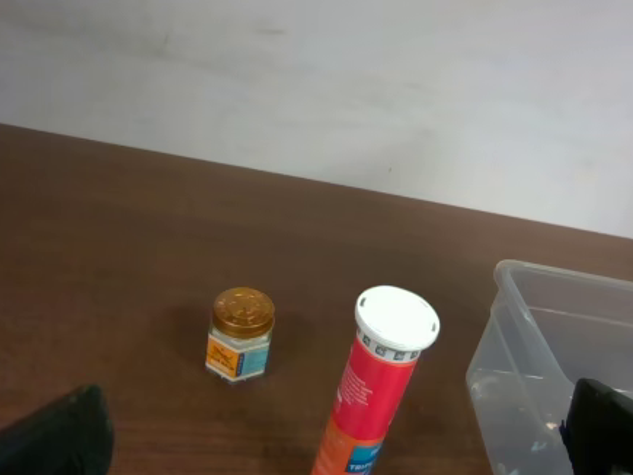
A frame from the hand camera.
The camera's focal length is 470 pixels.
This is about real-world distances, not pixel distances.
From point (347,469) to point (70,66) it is 22 in.
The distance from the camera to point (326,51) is 22 in.
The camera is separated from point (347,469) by 8 in.
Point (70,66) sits 22 in from the camera.
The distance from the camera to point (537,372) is 10 in.
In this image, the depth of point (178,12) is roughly 21 in.
